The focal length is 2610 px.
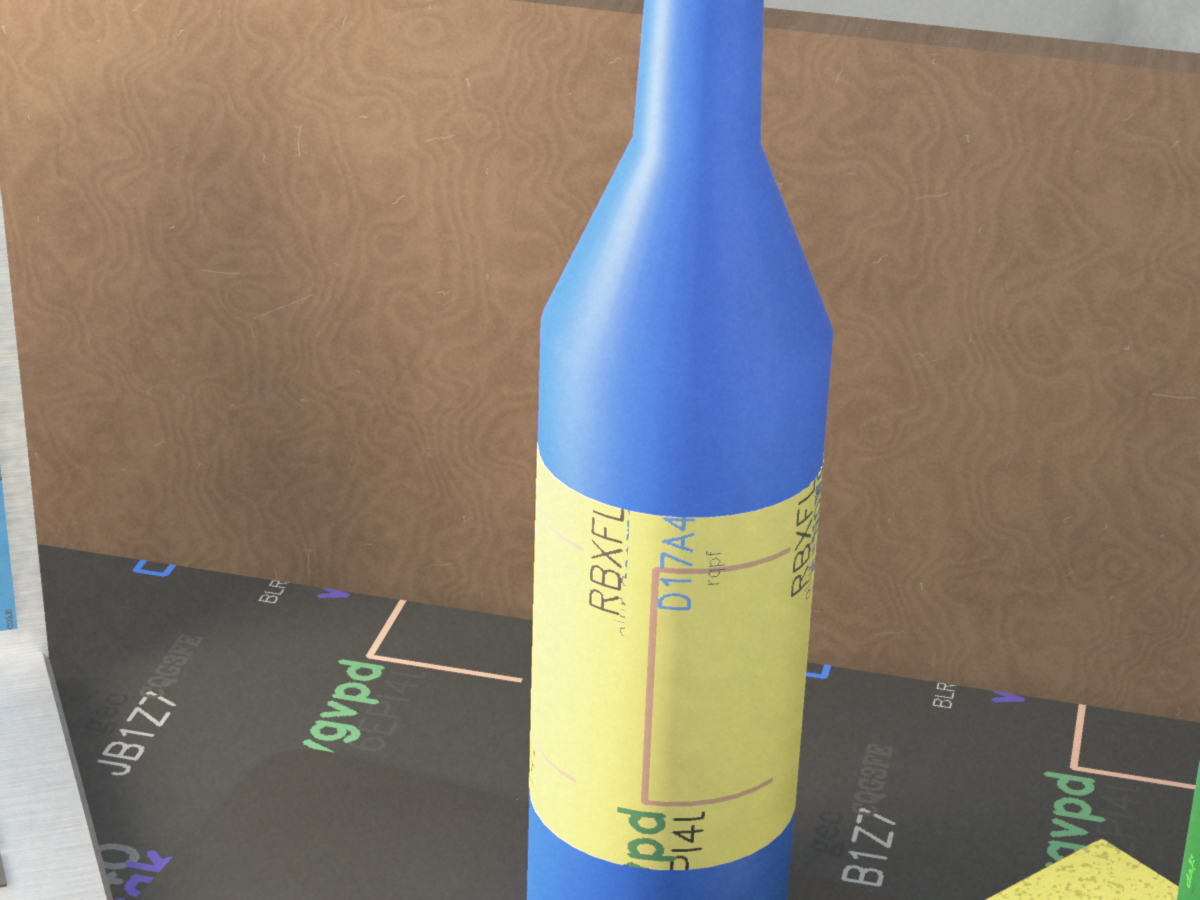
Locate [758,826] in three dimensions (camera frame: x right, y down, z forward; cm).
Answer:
(4.4, 10.3, 71.6)

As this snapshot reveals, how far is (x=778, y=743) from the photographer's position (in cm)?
70.9

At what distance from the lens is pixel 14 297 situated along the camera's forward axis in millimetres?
932

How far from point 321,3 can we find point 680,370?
0.269 metres

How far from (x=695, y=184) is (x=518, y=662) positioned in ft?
0.927

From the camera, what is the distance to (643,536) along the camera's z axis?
664 millimetres

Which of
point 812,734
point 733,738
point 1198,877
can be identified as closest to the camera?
point 1198,877

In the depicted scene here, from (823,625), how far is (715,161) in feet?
1.014

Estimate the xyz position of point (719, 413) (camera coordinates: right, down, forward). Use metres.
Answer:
(0.030, -0.009, 0.647)

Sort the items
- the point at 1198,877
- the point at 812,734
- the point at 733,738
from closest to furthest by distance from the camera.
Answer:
1. the point at 1198,877
2. the point at 733,738
3. the point at 812,734

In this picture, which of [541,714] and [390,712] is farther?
[390,712]

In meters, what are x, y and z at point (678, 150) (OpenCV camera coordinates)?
(0.019, -0.073, 0.639)

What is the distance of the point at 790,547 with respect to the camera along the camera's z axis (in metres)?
0.679

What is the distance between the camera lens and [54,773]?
31.11 inches

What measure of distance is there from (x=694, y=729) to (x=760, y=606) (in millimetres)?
39

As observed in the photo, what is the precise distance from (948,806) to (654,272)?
25.1 cm

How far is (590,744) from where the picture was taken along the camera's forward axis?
0.700m

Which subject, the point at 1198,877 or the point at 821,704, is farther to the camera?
the point at 821,704

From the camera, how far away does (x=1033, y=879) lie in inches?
28.76

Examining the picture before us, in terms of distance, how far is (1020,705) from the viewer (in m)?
0.868

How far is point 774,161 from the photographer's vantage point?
84.1 centimetres

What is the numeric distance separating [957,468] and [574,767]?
22.5 cm
